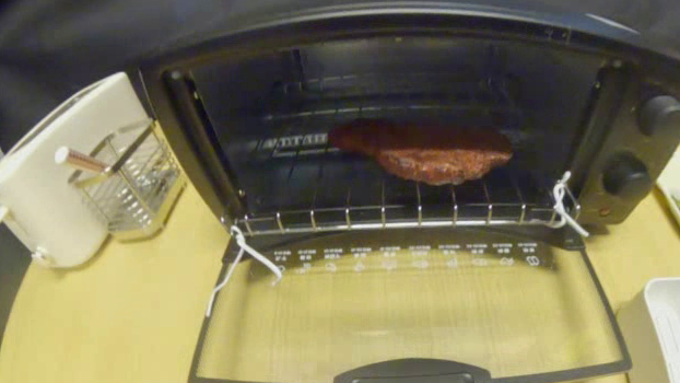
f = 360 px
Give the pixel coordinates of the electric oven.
(415,124)
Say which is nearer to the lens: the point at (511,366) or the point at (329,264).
the point at (511,366)
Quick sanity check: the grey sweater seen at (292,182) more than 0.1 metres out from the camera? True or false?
no grey sweater in view
